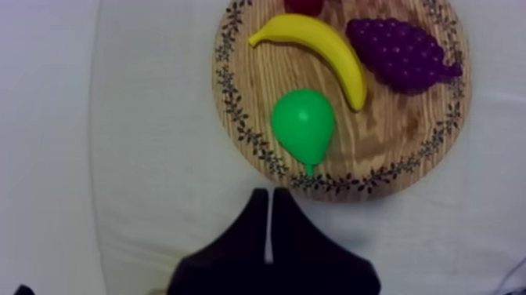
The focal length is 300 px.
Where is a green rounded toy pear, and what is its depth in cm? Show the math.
Location: (302, 121)
Edges: (282, 96), (326, 148)
Apparent span = √((326 − 282)² + (148 − 96)²) = 68 px
Physical span ≈ 7.4 cm
Distance = focal length × physical span ÷ apparent span = 300 × 7.4 ÷ 68 = 32.6 cm
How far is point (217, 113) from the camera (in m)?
0.377
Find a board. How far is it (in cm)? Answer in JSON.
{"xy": [393, 138], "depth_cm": 33.6}
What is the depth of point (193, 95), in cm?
39.8
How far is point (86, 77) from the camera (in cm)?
44.2
